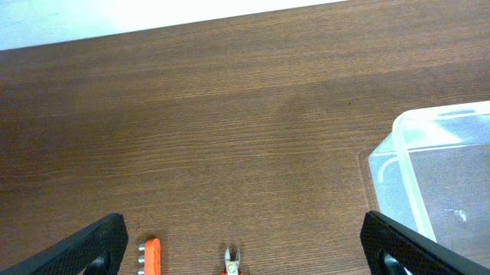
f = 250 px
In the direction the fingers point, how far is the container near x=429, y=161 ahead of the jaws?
184 mm
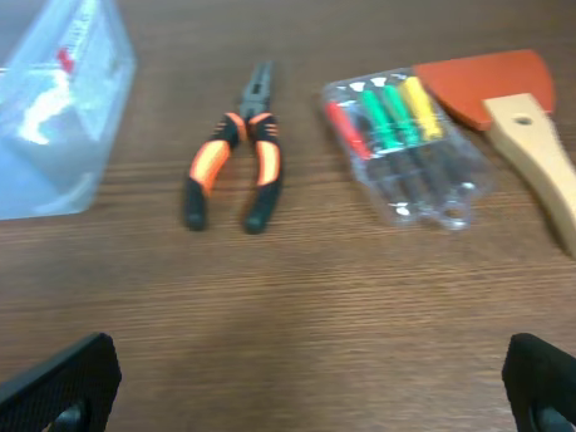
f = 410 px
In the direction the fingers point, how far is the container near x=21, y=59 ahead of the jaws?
134 mm
